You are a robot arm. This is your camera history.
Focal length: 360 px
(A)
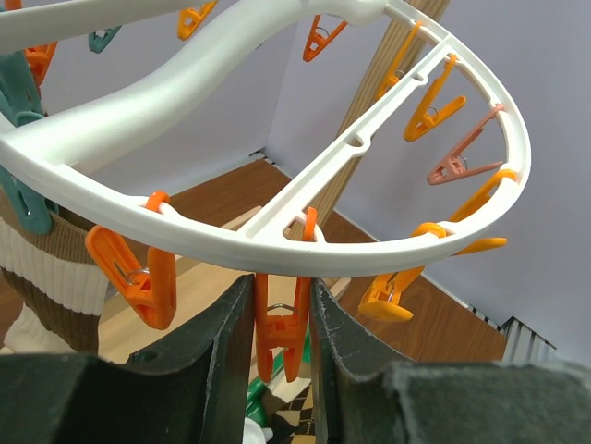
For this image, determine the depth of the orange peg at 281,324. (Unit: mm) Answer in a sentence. The orange peg at 281,324 has a depth from the camera of 142 mm.
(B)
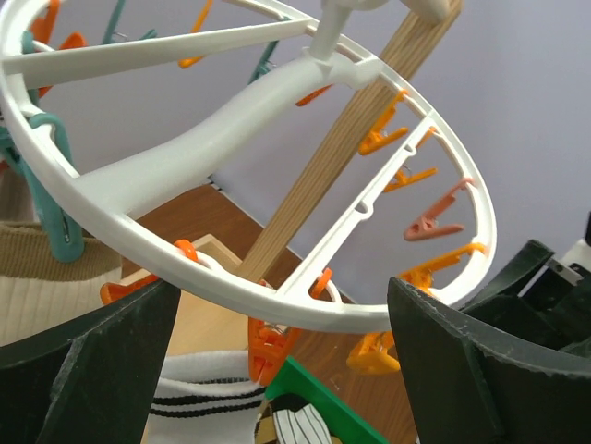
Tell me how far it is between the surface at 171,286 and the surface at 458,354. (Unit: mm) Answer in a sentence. The segment joining the surface at 171,286 and the surface at 458,354 has a length of 104 mm.
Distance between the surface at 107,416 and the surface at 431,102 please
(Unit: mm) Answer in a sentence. Between the surface at 107,416 and the surface at 431,102, the distance is 724 mm.
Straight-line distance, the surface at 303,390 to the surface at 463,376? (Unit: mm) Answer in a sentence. The Euclidean distance from the surface at 303,390 to the surface at 463,376 measures 540 mm.
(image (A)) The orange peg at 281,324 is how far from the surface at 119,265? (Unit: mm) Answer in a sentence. A string stretched from the surface at 119,265 to the orange peg at 281,324 would measure 69 mm.
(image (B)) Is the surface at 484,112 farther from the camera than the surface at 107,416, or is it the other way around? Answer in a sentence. From the camera's viewpoint, the farther of the surface at 484,112 and the surface at 107,416 is the surface at 484,112.
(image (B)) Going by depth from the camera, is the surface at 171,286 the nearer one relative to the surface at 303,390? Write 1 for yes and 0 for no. 1
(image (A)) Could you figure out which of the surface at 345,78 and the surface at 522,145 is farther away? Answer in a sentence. Given the surface at 345,78 and the surface at 522,145, the farther one from the lens is the surface at 345,78.
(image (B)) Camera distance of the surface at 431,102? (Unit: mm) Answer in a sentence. Along the camera's viewing axis, the surface at 431,102 is 688 mm out.
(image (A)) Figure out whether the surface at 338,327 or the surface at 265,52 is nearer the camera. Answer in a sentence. In the comparison between the surface at 265,52 and the surface at 338,327, the closer to the camera is the surface at 338,327.
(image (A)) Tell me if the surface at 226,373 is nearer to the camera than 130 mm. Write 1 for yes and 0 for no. 1
